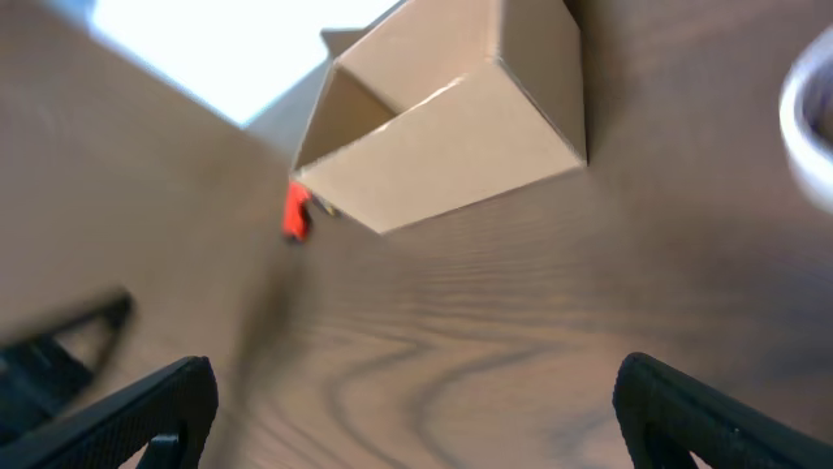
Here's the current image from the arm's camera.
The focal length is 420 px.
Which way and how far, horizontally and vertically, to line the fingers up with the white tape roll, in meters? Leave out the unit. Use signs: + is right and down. [0.163, -0.055]
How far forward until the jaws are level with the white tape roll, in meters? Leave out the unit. 0.112
